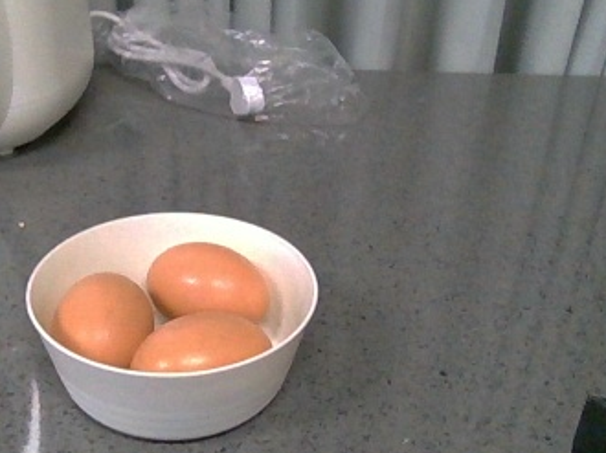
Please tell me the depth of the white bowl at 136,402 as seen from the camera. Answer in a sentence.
The camera is separated from the white bowl at 136,402 by 0.265 m.
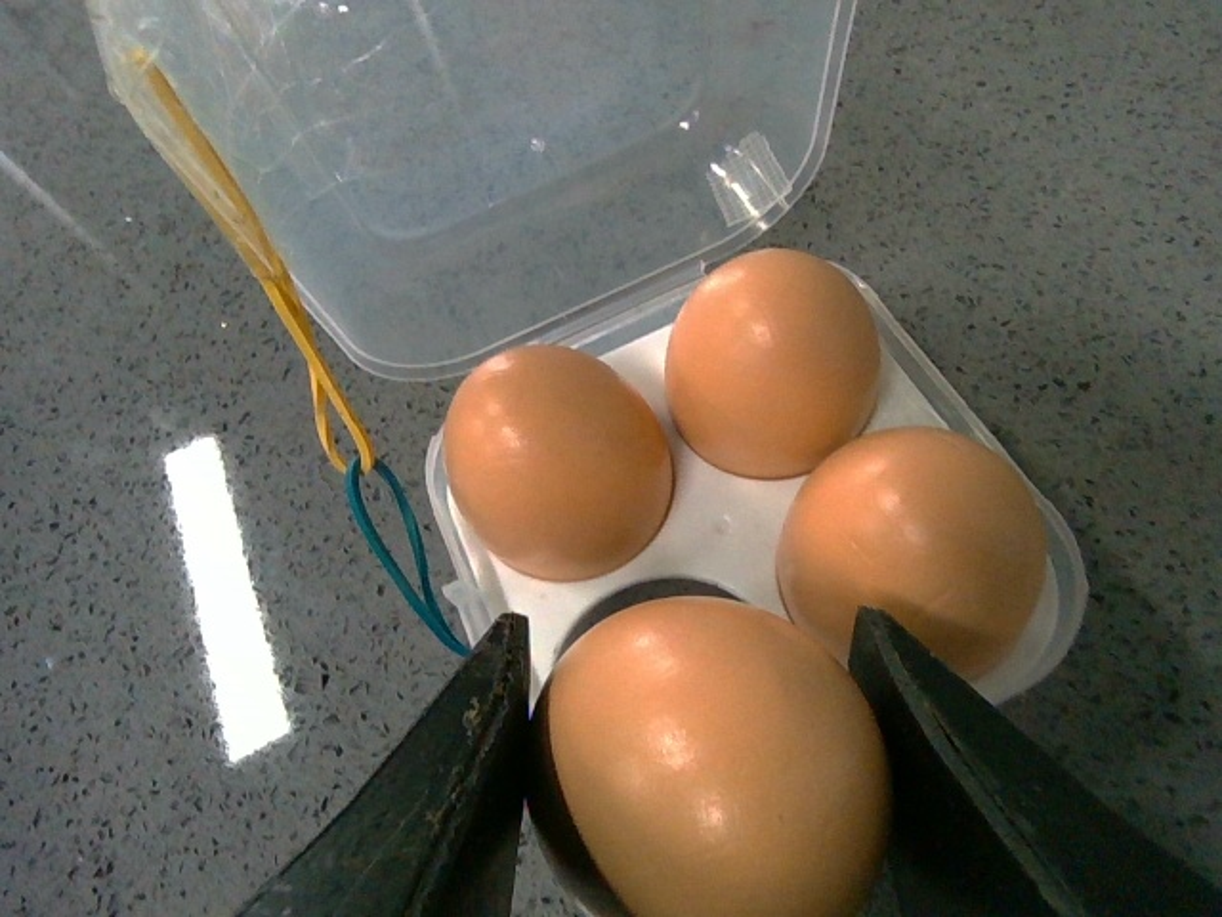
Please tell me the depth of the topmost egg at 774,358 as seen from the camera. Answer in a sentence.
The camera is separated from the topmost egg at 774,358 by 0.134 m.
